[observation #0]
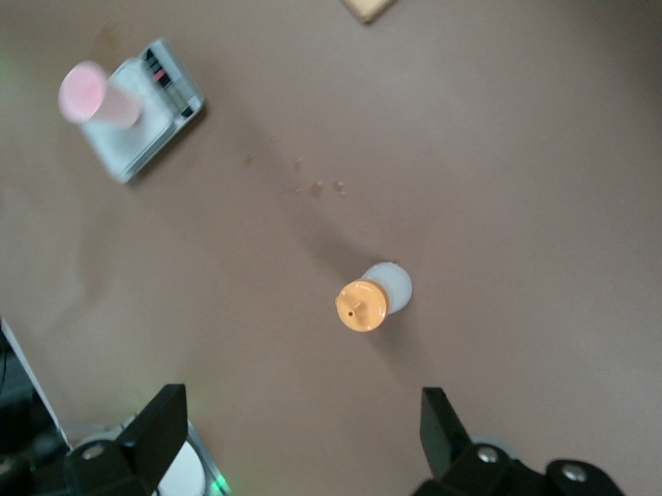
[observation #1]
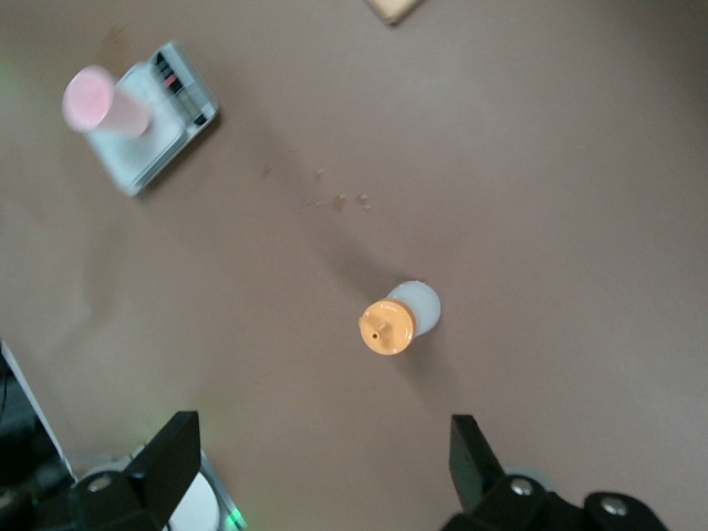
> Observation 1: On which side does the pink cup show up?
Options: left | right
left
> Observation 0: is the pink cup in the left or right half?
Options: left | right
left
